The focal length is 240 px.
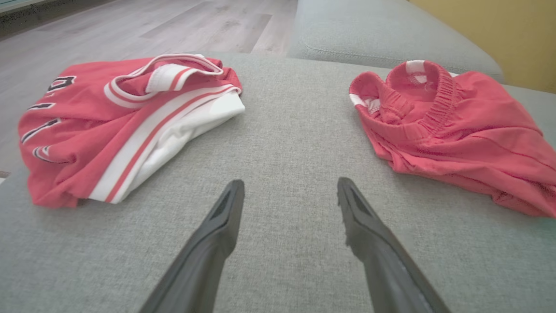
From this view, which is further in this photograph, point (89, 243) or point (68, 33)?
point (68, 33)

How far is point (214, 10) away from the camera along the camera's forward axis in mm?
2150

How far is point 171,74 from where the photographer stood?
18.7 centimetres

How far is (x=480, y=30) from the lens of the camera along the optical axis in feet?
2.359

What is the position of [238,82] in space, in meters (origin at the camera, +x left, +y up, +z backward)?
(0.048, 0.090, -0.296)

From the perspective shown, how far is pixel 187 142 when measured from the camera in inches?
8.36

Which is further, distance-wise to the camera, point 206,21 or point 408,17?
point 206,21

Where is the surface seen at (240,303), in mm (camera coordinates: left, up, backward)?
(22, -85, -133)

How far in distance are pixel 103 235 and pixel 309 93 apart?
0.244 meters

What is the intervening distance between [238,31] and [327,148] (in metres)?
1.792

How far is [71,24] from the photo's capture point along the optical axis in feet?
5.470

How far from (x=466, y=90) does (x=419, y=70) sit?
0.047 m

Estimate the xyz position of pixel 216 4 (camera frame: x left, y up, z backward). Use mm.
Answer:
(602, 1491, -2359)

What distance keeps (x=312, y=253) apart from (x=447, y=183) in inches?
5.16

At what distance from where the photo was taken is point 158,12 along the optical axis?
2.001m

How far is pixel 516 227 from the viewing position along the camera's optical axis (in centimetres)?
16.2

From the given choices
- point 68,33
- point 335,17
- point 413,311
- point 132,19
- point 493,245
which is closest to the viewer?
point 413,311

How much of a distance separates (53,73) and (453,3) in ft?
5.782

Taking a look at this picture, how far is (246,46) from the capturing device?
1518 mm

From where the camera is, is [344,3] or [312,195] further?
[344,3]

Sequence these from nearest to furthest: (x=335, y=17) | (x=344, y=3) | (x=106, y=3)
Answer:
1. (x=335, y=17)
2. (x=344, y=3)
3. (x=106, y=3)

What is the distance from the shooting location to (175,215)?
16.9 cm

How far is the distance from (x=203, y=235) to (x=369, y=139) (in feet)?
0.634
